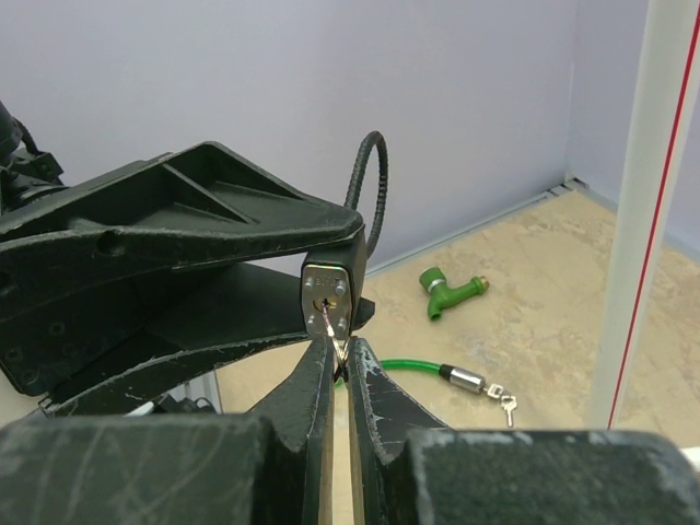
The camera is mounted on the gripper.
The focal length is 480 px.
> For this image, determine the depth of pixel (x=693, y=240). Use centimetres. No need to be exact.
70 centimetres
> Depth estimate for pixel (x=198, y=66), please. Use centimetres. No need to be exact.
61 centimetres
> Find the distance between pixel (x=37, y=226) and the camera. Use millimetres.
149 millimetres
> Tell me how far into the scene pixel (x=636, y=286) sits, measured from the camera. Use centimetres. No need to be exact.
29 centimetres
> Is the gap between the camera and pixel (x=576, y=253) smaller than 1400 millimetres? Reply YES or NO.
YES
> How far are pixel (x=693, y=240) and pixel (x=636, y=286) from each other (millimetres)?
538 millimetres
